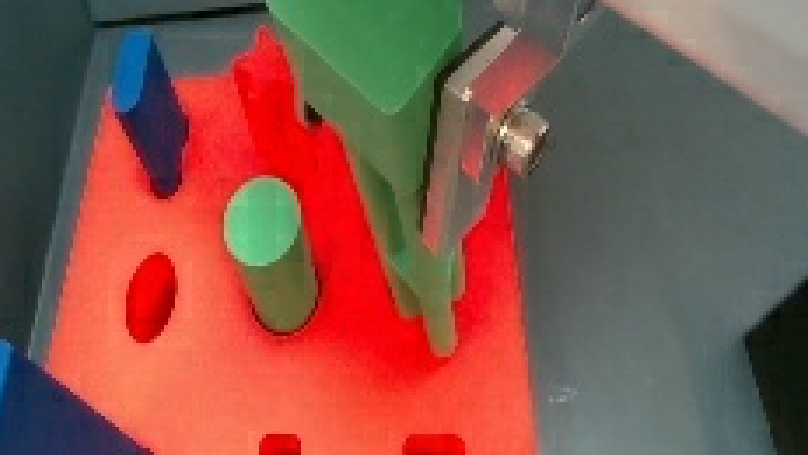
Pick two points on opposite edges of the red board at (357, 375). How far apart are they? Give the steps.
True size ~ 22.7 cm
Opposite edges: (51, 366), (527, 380)
Size in pixels = sqrt((527 - 51)**2 + (380 - 366)**2) = 476 px
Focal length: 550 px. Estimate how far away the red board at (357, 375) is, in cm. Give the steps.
Distance = focal length * true size / size in pixels = 550 * 22.7 / 476 = 26.2 cm
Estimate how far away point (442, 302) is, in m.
0.189
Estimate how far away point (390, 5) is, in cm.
11.3
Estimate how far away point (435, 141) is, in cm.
11.8
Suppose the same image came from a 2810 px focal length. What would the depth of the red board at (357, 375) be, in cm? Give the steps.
Distance = focal length * true size / size in pixels = 2810 * 22.7 / 476 = 134.0 cm
